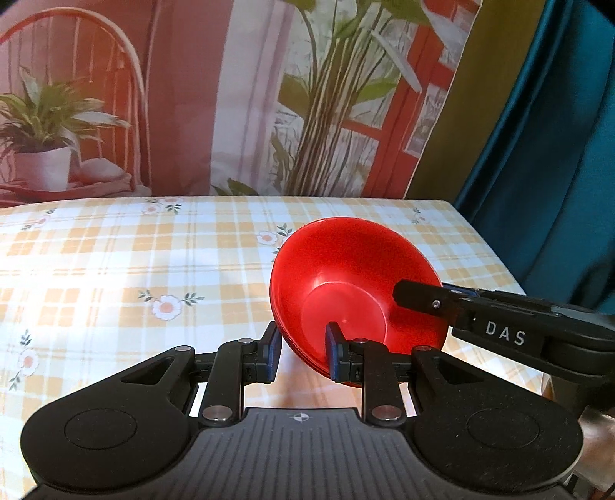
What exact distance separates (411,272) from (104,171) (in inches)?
18.69

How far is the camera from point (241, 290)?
0.283 meters

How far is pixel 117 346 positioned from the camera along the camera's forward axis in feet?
0.677

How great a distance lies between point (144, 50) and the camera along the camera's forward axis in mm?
262

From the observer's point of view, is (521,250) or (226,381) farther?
(521,250)

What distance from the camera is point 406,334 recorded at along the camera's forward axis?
0.187m

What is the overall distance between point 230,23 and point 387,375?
1.362 feet

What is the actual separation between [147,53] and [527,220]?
0.675 metres

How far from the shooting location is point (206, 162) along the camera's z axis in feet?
1.402

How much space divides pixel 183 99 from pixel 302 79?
0.573 ft

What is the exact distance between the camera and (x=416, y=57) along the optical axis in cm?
34.6

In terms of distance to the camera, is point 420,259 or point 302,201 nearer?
point 420,259

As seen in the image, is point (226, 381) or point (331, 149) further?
point (331, 149)

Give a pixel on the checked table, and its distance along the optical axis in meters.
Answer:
(115, 269), 0.261 meters

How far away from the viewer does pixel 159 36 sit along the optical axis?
25.5cm

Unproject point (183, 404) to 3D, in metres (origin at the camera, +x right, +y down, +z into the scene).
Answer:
(-0.036, 0.042, 0.073)

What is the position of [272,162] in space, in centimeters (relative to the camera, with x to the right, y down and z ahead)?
(-5.0, -16.3, 45.4)

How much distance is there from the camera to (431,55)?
342 mm
